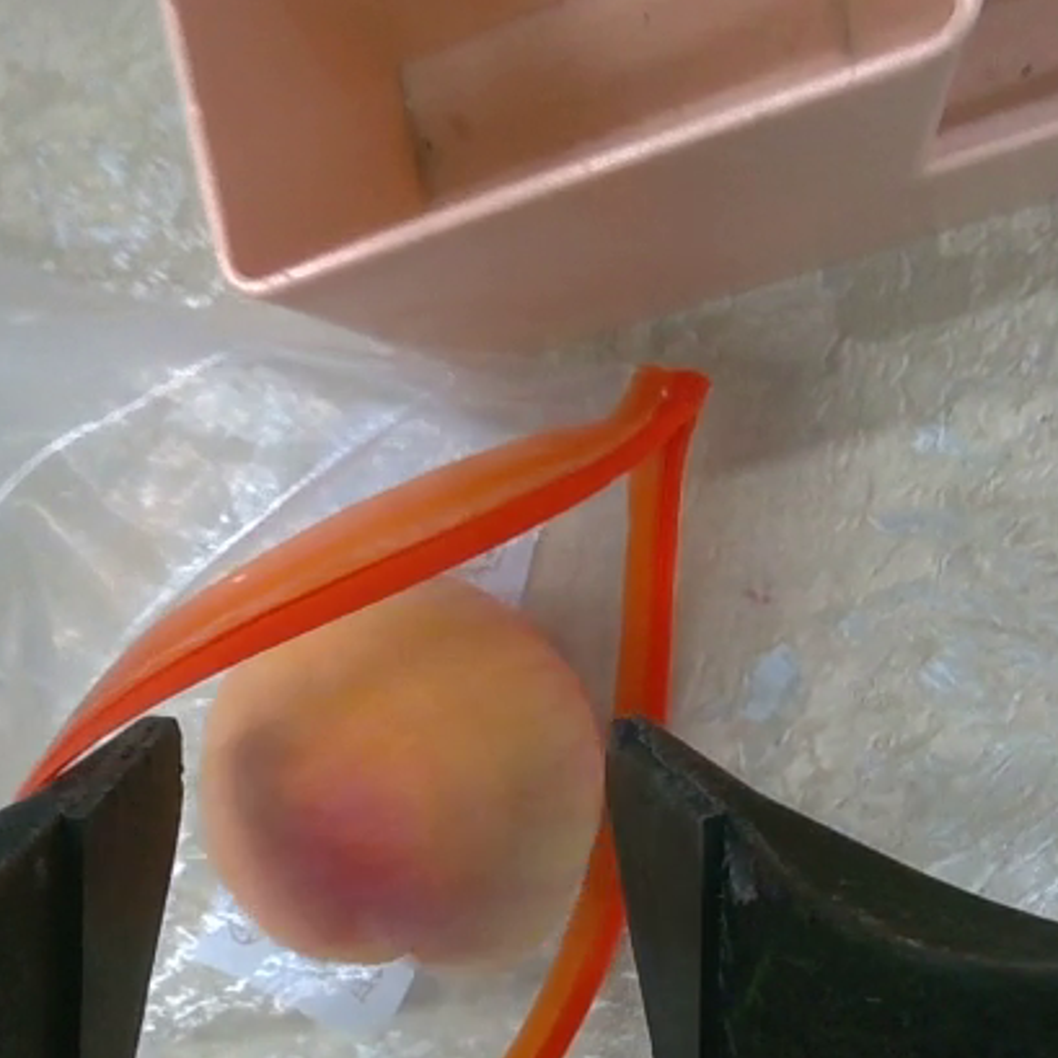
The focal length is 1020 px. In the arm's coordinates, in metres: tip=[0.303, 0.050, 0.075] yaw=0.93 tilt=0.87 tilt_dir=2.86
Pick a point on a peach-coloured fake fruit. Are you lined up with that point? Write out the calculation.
Peach-coloured fake fruit: at (404, 772)
Spot straight below the gripper: (425, 721)
Offset right in the image ~ -0.003 m
Offset up in the image ~ -0.008 m
Image right, in the arm's axes = (cos(yaw), sin(yaw)) = (cos(0.93), sin(0.93)) = (0.598, 0.802)
Image up, in the arm's axes = (-sin(yaw), cos(yaw)) = (-0.802, 0.598)
Move = offset right * image right + offset up * image up = -0.003 * (0.598, 0.802) + (-0.008) * (-0.802, 0.598) = (0.005, -0.007) m
Goal = tip + move = (0.303, 0.050) + (0.005, -0.007) = (0.308, 0.043) m
Length of the move = sqrt(0.005**2 + (-0.007)**2) = 0.009 m
Lined up (within 0.02 m)? 0.009 < 0.02, so yes
